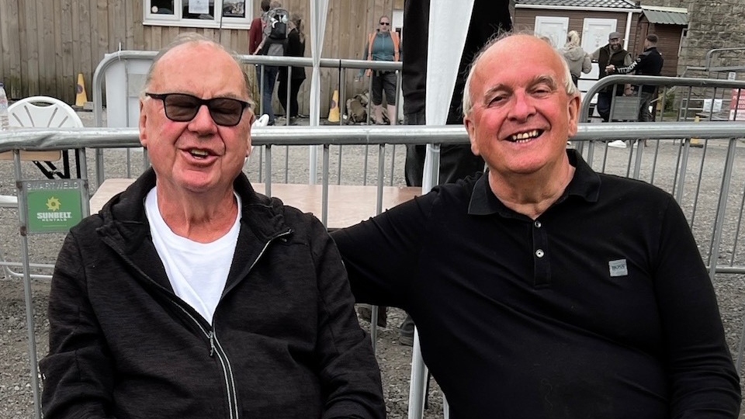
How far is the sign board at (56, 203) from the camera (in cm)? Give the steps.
Endpoints: (20, 208), (84, 208)
Actual size: about 18.7 cm
Size in the image = 84 - 20 = 64 px
Focal length: about 680 px
Distance = focal length * actual size / size in the image = 680 * 18.7 / 64 = 198.7 cm
